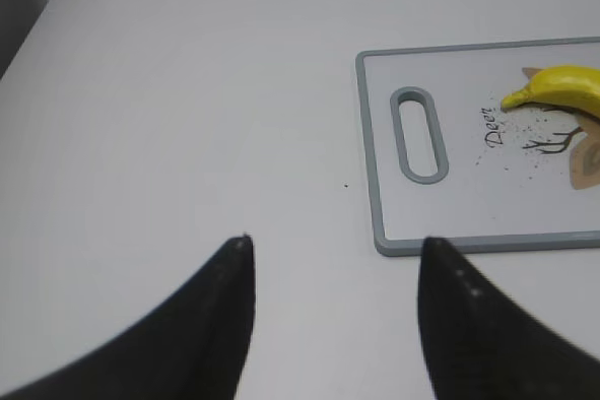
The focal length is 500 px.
Query: Which way should the gripper move sideways to back away from the banana, right or left, from the camera's view?
A. right B. left
Result: B
Query: After mirroring the image top-to-bottom, is the banana on the left or right side?
A. left B. right
Result: B
